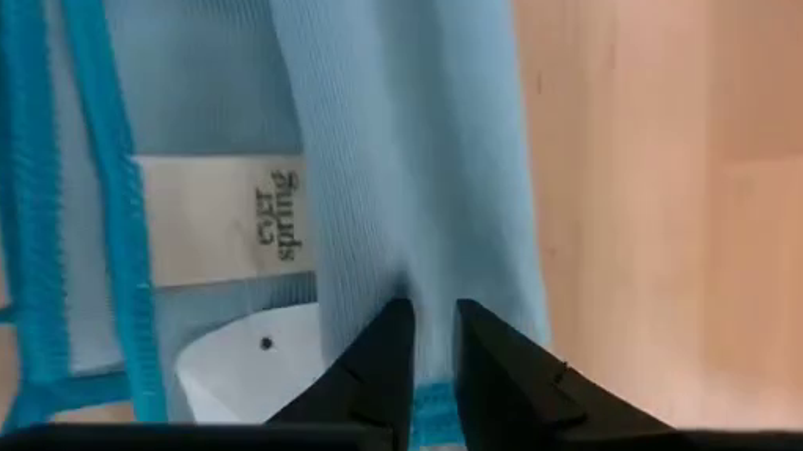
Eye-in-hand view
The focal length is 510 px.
### How far to the side of the end effector does the blue towel at pixel 406,264 lie in inches?
Approximately 0.2 inches left.

### Where is the blue towel at pixel 406,264 vertically relative to where my hand is pointing, in the wrist camera image in inches?
You need 0.4 inches up.

### From the tips of the fingers, how far forward along the approach axis is the blue towel at pixel 406,264 in inches?
Something like 0.3 inches.

